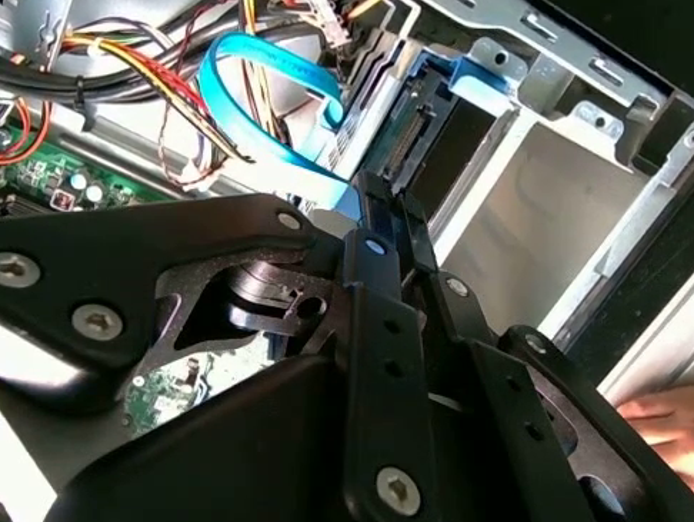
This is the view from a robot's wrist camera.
What's the depth to pixel (96, 143) (meters)? Use a full sentence. -> The distance between the camera and pixel (96, 143) comes out to 0.305 m.
What is the depth value of pixel (263, 95) (meters)? Use a full sentence. -> Pixel (263, 95) lies at roughly 0.235 m from the camera.
Pixel (332, 328): how much farther than pixel (391, 456) (meters)? Use a full sentence. -> How much farther pixel (332, 328) is than pixel (391, 456) from the camera: 0.029 m.
Quick one: depth of pixel (149, 253) (meters)? Use a full sentence. -> The image puts pixel (149, 253) at a depth of 0.086 m.
distance from camera to pixel (20, 245) (meters)? Use a full sentence. -> The camera sees pixel (20, 245) at a depth of 0.075 m.
Guess how far pixel (313, 448) is from the lens. (Unit: meters) Use a full sentence. -> The camera sees pixel (313, 448) at a depth of 0.074 m.
Length of the straight line joining pixel (96, 143) and pixel (391, 456) (meters)? Use a full sentence. -> The Euclidean distance from pixel (96, 143) to pixel (391, 456) measures 0.289 m.
